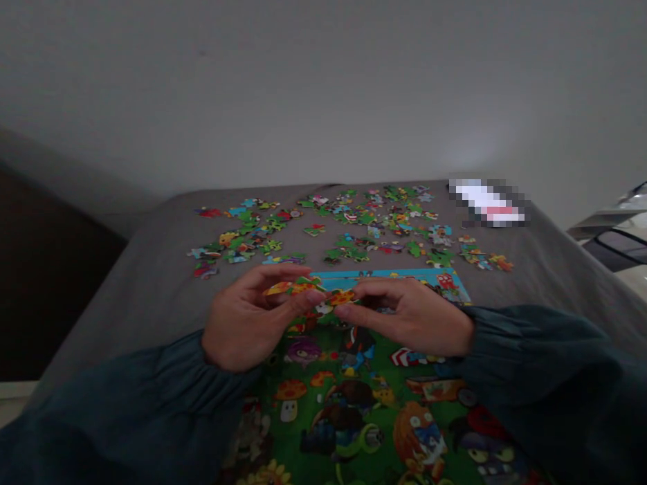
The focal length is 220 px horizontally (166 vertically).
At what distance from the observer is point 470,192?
427mm

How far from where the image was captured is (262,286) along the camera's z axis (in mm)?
208

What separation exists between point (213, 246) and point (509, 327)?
0.373 m

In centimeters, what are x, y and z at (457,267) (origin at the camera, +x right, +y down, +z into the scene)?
(19.8, 4.9, 30.6)

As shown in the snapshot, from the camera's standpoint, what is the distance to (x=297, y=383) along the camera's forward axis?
216 millimetres

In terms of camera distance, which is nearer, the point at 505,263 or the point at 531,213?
the point at 505,263

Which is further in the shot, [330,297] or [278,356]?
[278,356]

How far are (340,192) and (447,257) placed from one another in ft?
0.841

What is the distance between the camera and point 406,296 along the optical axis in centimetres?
17.6

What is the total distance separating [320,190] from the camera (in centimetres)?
44.7

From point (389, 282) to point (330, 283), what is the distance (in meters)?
0.119

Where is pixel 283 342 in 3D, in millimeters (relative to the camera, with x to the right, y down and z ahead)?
(-42, 144, 245)

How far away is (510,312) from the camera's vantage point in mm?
179

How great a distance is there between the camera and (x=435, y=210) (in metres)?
0.399

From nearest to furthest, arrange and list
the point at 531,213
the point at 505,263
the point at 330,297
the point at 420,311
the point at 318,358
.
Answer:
1. the point at 420,311
2. the point at 330,297
3. the point at 318,358
4. the point at 505,263
5. the point at 531,213

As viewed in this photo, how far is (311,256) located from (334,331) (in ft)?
0.452

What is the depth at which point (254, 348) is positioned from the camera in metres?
0.171

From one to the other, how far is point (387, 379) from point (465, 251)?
25.7 cm

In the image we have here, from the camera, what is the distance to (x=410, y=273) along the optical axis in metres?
0.304

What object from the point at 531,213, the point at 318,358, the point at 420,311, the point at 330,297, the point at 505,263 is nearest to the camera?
the point at 420,311

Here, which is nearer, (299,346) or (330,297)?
(330,297)

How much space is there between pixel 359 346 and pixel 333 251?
0.168 metres

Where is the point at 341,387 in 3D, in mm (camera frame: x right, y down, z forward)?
(17, 186, 209)
